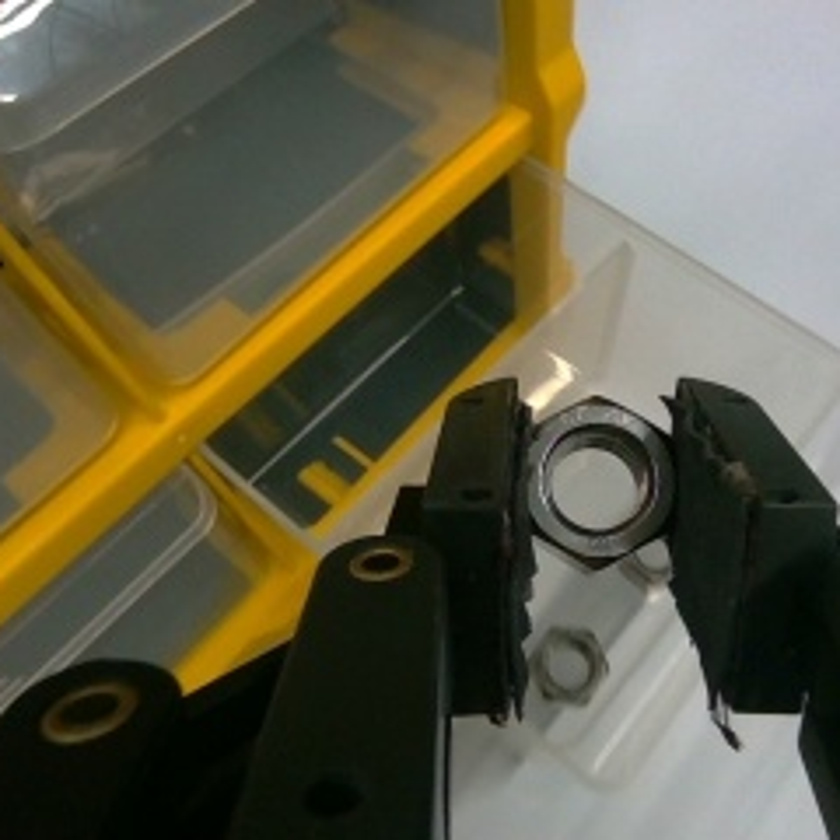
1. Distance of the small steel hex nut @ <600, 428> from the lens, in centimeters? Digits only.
9
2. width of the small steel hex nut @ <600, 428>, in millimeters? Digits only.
18
